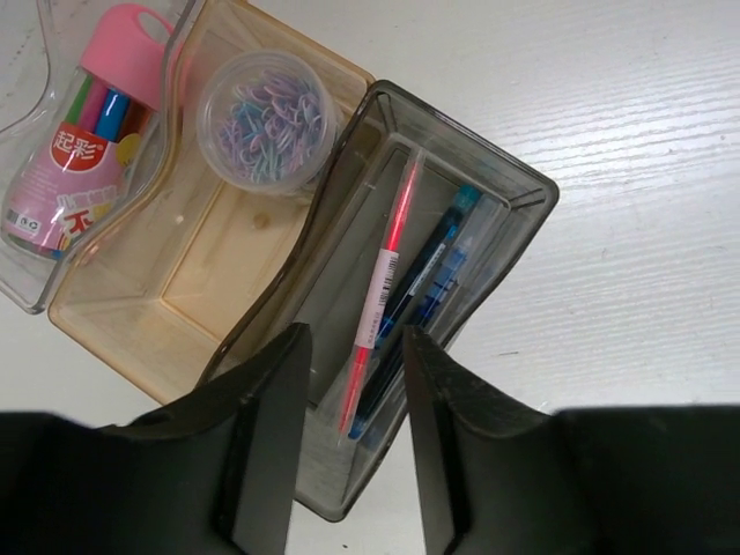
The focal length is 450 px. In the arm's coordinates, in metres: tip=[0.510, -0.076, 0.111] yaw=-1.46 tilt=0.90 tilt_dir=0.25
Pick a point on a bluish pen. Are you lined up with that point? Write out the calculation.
Bluish pen: pixel (449, 273)
Going straight down, the gripper lands at: (390, 315)
Offset right in the picture ≈ 0.029 m
Offset up in the picture ≈ 0.021 m
Picture right, in the arm's axes = (cos(yaw), sin(yaw)) = (cos(-1.46), sin(-1.46)) = (0.111, -0.994)
Picture up, in the arm's axes = (-sin(yaw), cos(yaw)) = (0.994, 0.111)
Move = offset right · picture right + offset up · picture up = 0.029 · (0.111, -0.994) + 0.021 · (0.994, 0.111) = (0.024, -0.026) m
New position = tip + move = (0.510, -0.076) + (0.024, -0.026) = (0.534, -0.102) m
Distance to move = √(0.024² + (-0.026)²) = 0.035 m
Lined up (within 0.02 m)? 0.035 ≥ 0.02, so no
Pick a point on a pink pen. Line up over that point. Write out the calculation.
Pink pen: pixel (387, 266)
Going straight down, the gripper lands at: (390, 315)
Offset right in the picture ≈ 0.001 m
Offset up in the picture ≈ 0.024 m
Picture right, in the arm's axes = (cos(yaw), sin(yaw)) = (cos(-1.46), sin(-1.46)) = (0.111, -0.994)
Picture up, in the arm's axes = (-sin(yaw), cos(yaw)) = (0.994, 0.111)
Move = offset right · picture right + offset up · picture up = 0.001 · (0.111, -0.994) + 0.024 · (0.994, 0.111) = (0.024, 0.002) m
New position = tip + move = (0.510, -0.076) + (0.024, 0.002) = (0.534, -0.074) m
Distance to move = √(0.024² + 0.002²) = 0.024 m
Lined up before the move (within 0.02 m)? 0.024 ≥ 0.02, so no
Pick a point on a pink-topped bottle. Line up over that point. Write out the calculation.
Pink-topped bottle: pixel (87, 127)
Going straight down, the gripper lands at: (390, 315)
Offset right in the picture ≈ -0.139 m
Offset up in the picture ≈ 0.091 m
Picture right, in the arm's axes = (cos(yaw), sin(yaw)) = (cos(-1.46), sin(-1.46)) = (0.111, -0.994)
Picture up, in the arm's axes = (-sin(yaw), cos(yaw)) = (0.994, 0.111)
Move = offset right · picture right + offset up · picture up = -0.139 · (0.111, -0.994) + 0.091 · (0.994, 0.111) = (0.075, 0.148) m
New position = tip + move = (0.510, -0.076) + (0.075, 0.148) = (0.585, 0.072) m
Distance to move = √(0.075² + 0.148²) = 0.166 m
Lined up before the move (within 0.02 m)? 0.166 ≥ 0.02, so no
